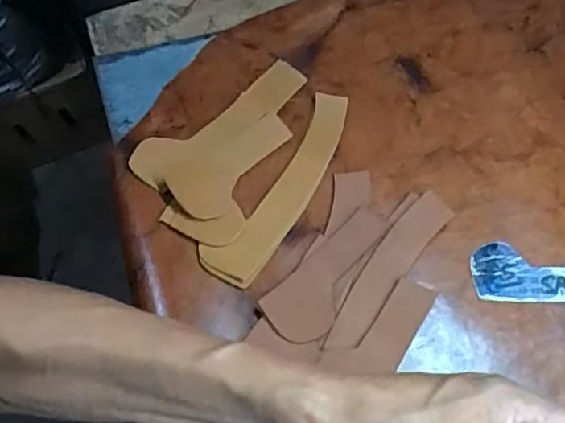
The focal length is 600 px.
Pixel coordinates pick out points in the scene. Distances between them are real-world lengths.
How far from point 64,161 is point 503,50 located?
1258 millimetres

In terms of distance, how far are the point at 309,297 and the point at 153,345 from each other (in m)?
0.22

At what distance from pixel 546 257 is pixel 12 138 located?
1367 millimetres

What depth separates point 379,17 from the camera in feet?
2.12

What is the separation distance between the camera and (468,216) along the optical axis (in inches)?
21.32

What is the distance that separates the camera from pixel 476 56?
61.5 cm

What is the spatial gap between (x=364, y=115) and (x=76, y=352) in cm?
38.2

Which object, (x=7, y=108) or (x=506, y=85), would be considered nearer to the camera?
(x=506, y=85)

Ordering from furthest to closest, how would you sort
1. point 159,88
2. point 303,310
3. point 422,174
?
point 159,88, point 422,174, point 303,310

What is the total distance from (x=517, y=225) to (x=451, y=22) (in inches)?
9.44

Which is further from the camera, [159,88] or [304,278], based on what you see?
[159,88]

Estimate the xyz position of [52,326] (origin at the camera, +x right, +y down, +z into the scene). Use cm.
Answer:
(-11.5, 5.7, 29.9)

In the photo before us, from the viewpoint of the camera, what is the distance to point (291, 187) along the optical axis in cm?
55.3

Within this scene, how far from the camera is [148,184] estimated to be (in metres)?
0.55

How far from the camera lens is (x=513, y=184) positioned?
552 millimetres

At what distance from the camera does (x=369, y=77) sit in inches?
23.96

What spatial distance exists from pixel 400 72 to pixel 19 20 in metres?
1.06

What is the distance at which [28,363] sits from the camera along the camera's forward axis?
0.30 m

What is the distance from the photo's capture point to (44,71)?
1.45 m

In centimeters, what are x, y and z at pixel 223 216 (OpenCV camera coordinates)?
(-5.3, 0.5, 53.3)

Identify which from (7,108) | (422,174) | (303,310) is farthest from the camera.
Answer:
(7,108)

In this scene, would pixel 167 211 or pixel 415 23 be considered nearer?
pixel 167 211

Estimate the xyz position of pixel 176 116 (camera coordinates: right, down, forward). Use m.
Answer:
(-0.104, -0.094, 0.588)
